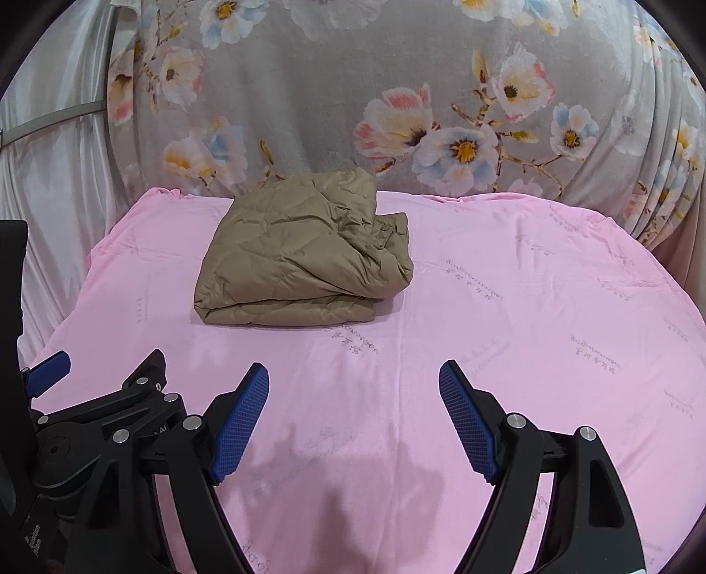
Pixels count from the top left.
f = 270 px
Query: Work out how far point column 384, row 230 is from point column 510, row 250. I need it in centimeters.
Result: 26 centimeters
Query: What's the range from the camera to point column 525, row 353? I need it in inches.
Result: 11 inches
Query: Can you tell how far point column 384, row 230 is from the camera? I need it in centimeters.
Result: 39 centimeters
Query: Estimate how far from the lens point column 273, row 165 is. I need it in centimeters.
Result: 59 centimeters
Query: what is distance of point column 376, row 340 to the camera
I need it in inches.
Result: 12 inches
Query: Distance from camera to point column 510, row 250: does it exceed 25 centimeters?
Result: yes
